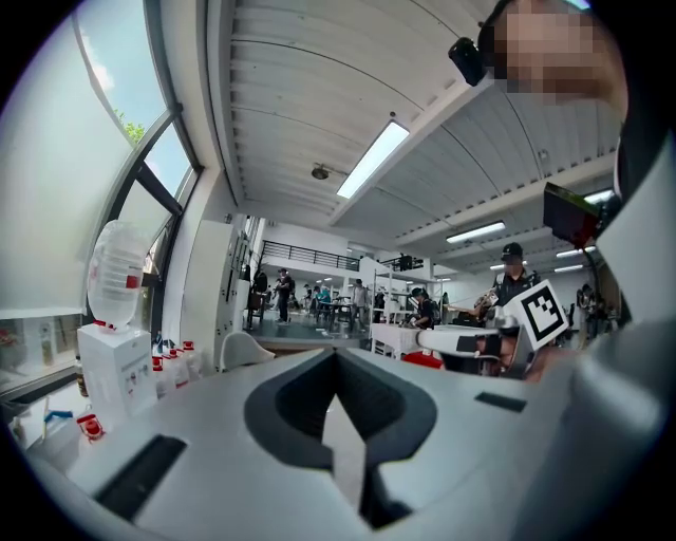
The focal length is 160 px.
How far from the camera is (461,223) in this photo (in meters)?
2.468

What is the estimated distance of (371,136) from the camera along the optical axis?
55.68 inches

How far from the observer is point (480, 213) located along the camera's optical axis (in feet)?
6.915

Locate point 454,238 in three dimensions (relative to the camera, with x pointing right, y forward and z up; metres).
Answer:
(2.401, 2.735, 0.666)

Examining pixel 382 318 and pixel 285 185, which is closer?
pixel 285 185

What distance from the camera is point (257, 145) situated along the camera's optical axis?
1.577m

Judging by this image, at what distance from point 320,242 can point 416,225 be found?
331.4 centimetres

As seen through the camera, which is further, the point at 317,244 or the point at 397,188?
the point at 317,244

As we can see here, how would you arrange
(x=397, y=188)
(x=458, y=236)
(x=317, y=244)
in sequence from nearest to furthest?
(x=397, y=188)
(x=458, y=236)
(x=317, y=244)

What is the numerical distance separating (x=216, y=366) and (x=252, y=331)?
1633mm

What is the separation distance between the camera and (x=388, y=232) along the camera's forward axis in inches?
148.64

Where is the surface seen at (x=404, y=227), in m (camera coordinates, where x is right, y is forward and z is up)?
(1.581, 3.424, 1.003)

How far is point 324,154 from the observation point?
1738mm

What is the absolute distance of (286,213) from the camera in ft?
9.894

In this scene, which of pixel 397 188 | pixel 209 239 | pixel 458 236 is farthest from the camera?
pixel 458 236

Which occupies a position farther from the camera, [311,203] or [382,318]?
[382,318]

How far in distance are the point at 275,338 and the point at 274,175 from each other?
2.839 m

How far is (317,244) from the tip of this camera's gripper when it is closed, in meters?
5.581

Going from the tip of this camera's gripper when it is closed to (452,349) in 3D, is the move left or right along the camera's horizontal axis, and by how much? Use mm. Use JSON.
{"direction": "right", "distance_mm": 141}

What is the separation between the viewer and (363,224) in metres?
3.498

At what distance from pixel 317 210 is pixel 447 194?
2405 mm

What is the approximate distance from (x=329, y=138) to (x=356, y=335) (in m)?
3.853

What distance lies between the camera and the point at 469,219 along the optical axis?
2299 mm

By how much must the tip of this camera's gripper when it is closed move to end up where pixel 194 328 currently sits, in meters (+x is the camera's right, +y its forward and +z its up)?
(-1.507, 1.225, -0.555)

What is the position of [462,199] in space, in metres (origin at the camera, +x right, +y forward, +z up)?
(2.095, 2.094, 1.193)

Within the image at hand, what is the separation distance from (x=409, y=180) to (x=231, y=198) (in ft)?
9.380

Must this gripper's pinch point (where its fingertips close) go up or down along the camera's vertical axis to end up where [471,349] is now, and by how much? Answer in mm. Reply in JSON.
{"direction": "down", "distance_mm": 43}
